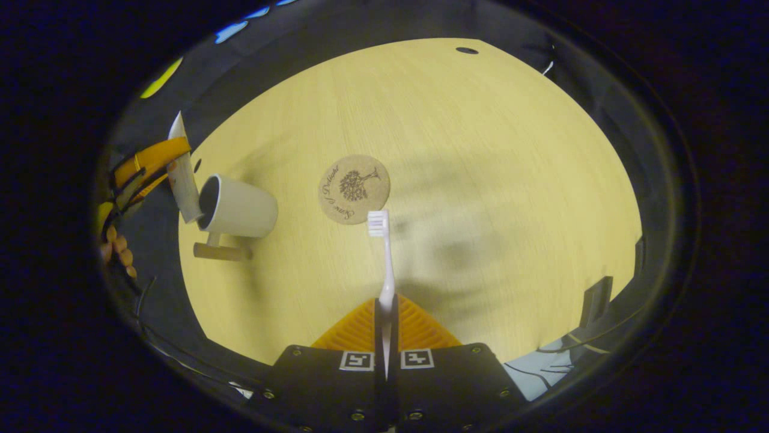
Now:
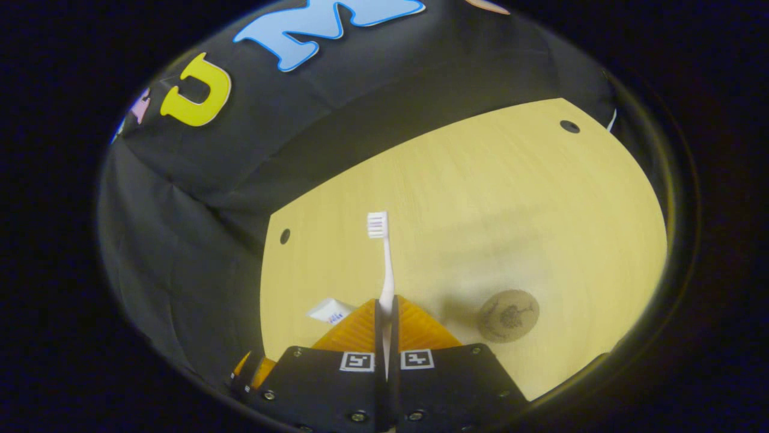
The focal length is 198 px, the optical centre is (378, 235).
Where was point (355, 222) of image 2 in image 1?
[245, 134]
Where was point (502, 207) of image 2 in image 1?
[359, 97]
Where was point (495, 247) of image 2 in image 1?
[343, 126]
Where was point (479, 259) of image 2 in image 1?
[326, 137]
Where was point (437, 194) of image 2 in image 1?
[308, 99]
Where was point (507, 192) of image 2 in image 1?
[369, 87]
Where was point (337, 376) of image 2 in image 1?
on the gripper
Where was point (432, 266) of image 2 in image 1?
[287, 150]
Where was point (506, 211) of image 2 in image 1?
[362, 100]
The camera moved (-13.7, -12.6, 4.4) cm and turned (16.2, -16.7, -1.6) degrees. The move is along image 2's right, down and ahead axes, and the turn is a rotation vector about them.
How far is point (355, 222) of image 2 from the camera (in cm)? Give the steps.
In image 1: (245, 134)
Lens distortion: too large to triangulate
Depth ≈ 41.0 cm
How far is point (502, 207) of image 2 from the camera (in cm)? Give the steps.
In image 1: (359, 97)
Lens distortion: too large to triangulate
Depth ≈ 26.6 cm
